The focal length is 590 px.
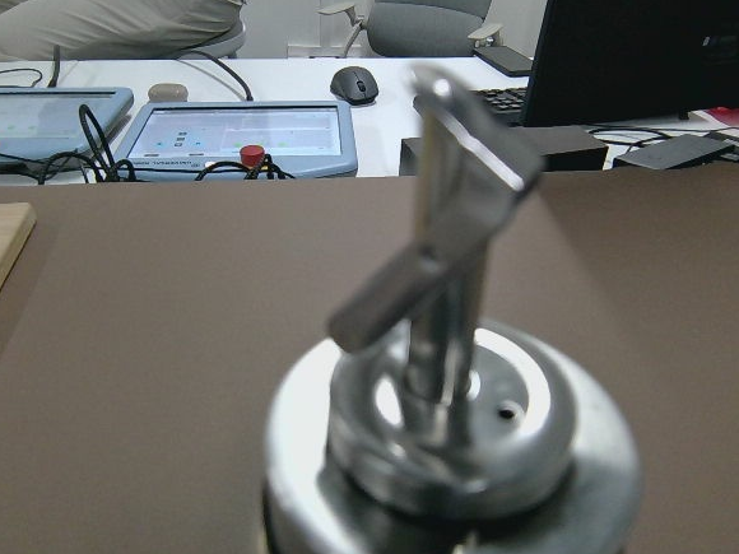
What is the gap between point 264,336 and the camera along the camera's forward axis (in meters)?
0.354

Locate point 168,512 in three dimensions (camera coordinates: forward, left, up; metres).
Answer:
(0.260, 0.089, -0.105)

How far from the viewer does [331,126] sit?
78.8cm

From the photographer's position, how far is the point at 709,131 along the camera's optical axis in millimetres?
871

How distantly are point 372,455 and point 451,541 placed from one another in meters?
0.034

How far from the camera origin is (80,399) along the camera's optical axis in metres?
0.309

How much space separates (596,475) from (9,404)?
285mm

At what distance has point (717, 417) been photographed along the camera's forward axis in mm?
318

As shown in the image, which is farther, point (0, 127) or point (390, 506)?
point (0, 127)

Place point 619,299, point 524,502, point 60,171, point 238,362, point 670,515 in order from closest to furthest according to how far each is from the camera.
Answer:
1. point 524,502
2. point 670,515
3. point 238,362
4. point 619,299
5. point 60,171

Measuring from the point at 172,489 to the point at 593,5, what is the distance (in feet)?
1.601

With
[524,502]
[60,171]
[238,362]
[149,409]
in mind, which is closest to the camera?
[524,502]

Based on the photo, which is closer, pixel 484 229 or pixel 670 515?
pixel 484 229

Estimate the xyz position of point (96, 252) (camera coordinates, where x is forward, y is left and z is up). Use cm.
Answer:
(41.5, 19.5, 1.7)

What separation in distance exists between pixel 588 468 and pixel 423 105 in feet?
0.433

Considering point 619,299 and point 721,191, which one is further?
point 721,191

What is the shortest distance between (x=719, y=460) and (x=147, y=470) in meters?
0.280

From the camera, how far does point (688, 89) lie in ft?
1.942

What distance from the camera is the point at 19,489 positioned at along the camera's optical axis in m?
0.265

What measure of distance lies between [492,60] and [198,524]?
3.449 feet

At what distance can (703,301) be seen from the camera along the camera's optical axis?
0.399 meters

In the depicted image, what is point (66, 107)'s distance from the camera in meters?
0.811

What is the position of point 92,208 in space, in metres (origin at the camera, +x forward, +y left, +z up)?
(0.461, 0.219, 0.054)
